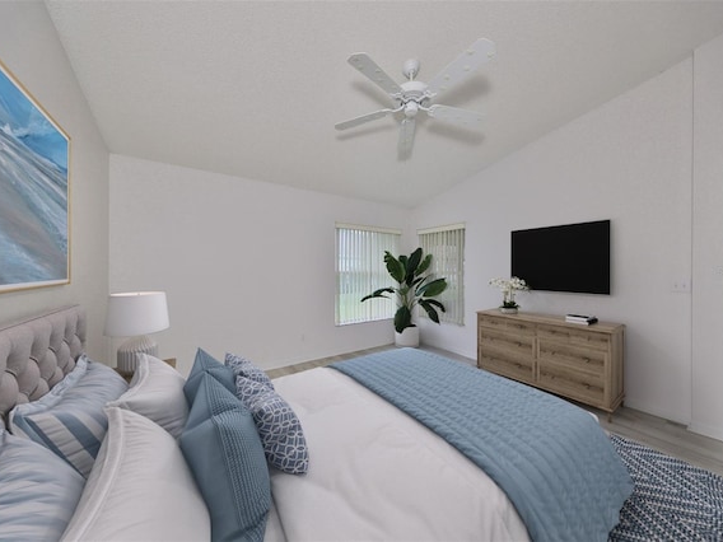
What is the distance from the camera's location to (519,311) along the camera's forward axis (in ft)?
11.6

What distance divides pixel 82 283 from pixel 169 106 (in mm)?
1456

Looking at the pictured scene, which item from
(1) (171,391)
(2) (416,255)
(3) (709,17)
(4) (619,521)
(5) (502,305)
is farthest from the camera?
(2) (416,255)

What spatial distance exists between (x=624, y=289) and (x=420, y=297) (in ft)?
8.20

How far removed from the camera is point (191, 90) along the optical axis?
2.15 meters

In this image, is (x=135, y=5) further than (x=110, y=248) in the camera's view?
No

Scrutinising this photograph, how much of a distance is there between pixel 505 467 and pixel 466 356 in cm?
331

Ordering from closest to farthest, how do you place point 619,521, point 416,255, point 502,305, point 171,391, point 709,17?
point 171,391
point 619,521
point 709,17
point 502,305
point 416,255

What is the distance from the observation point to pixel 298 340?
3888 millimetres

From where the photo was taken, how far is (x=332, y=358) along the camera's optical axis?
414 centimetres

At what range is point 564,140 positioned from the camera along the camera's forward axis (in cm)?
318

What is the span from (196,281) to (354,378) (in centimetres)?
223

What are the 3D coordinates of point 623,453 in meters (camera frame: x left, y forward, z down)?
(-1.81, 2.07, 1.26)

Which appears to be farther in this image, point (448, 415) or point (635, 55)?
point (635, 55)

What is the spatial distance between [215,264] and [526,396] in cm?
312

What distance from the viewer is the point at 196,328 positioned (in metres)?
3.14

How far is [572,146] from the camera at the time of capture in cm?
313

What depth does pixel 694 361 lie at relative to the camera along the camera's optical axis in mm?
2419

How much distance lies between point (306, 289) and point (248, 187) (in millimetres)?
1463

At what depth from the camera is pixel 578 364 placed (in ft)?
8.85

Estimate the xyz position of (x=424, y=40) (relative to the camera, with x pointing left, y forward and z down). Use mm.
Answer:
(-431, 2016, -1582)

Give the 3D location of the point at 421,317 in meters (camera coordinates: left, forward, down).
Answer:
(-1.02, 4.95, 0.78)

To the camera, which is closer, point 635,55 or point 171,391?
point 171,391
